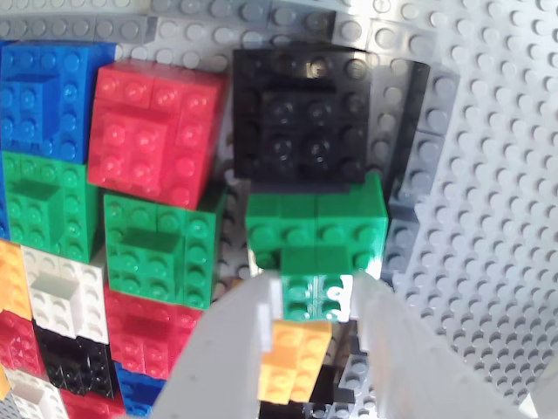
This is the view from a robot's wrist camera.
lens-to-point at (138, 280) distance: 4.5 in
camera depth of the black corner brick at (301, 119): 4.1 in
camera-to-point at (23, 88) distance: 3.7 in
the point at (129, 51) depth (from camera): 4.6 in
measured depth of the point at (190, 102): 4.0 in
distance from camera to the point at (132, 290): 4.5 in
